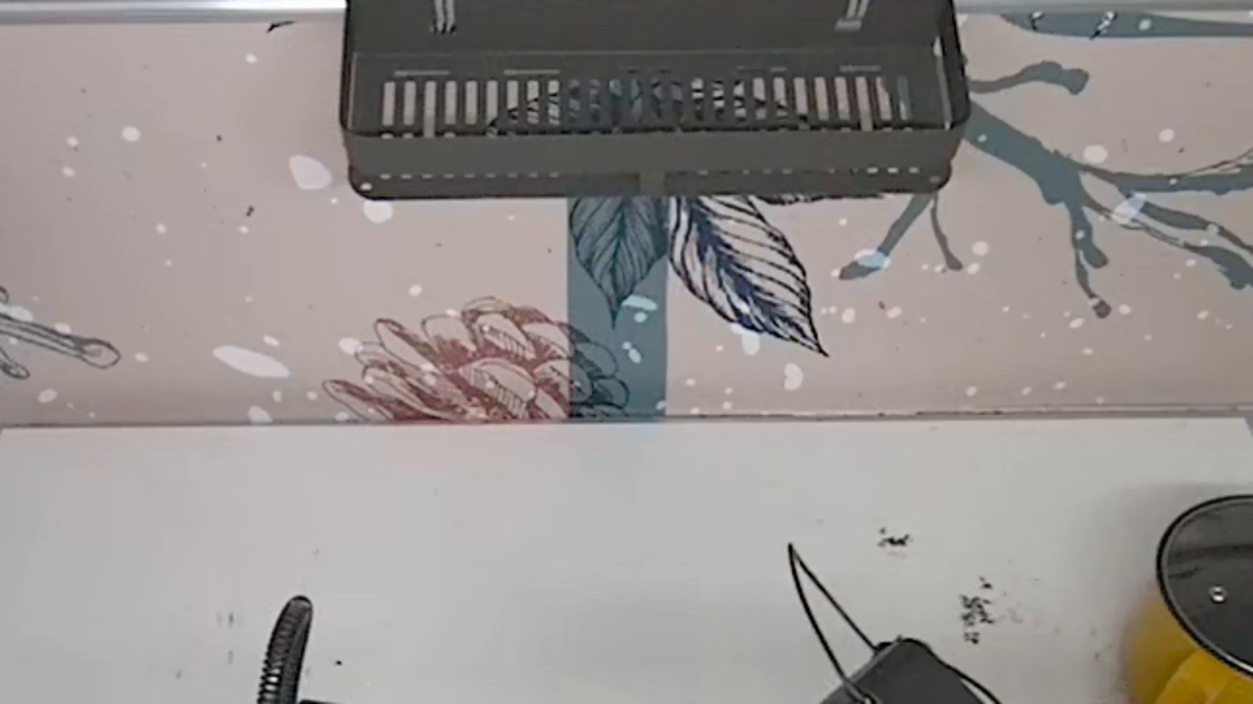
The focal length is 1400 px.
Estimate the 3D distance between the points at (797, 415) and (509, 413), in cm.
26.0
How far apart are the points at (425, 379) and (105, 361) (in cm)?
27.9
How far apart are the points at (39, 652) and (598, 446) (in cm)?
50.4
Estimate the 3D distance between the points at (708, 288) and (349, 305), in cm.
30.3
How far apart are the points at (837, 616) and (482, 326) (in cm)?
56.0
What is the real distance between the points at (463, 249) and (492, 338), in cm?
9.1
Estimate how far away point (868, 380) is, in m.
1.246
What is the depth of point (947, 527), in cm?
115.2
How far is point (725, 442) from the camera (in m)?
1.267
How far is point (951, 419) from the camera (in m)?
1.269
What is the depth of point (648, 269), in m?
1.160
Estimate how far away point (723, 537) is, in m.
1.153
